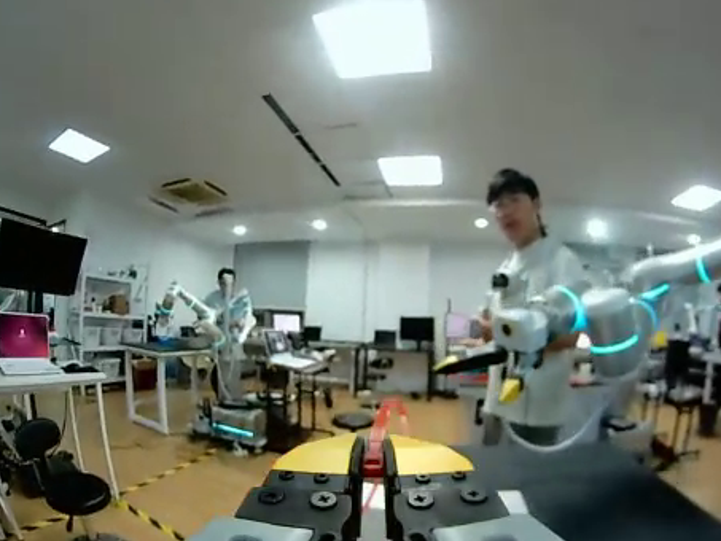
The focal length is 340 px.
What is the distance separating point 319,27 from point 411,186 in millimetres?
2583

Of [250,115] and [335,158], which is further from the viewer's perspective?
[335,158]

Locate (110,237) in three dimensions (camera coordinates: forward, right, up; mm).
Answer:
(3824, -3555, 523)

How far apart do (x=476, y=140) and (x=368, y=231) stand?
8.848 feet

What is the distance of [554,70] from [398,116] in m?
1.246

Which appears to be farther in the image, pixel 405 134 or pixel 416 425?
pixel 416 425

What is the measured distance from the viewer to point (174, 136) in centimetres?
256.5

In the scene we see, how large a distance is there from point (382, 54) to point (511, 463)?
2032mm

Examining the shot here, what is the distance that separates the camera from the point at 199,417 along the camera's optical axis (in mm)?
2549

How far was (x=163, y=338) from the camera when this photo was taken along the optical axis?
2.826 metres

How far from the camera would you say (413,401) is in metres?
4.516

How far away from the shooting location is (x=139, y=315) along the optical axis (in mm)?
4041

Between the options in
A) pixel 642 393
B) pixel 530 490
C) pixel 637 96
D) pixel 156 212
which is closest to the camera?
pixel 530 490

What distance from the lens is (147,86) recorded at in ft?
5.987

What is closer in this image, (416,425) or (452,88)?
(452,88)

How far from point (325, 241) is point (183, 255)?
8.011 ft

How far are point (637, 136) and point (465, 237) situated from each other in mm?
3240

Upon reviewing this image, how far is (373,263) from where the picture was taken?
17.379 feet

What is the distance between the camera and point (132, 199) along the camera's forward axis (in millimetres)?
3854

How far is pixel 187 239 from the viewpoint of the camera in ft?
17.209

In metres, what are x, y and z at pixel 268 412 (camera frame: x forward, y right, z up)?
(2.565, -0.783, -1.175)

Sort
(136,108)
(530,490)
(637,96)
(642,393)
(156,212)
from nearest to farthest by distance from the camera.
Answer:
(530,490), (637,96), (136,108), (642,393), (156,212)

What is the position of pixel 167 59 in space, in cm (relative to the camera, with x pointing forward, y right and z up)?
(160.9, -126.1, 138.6)
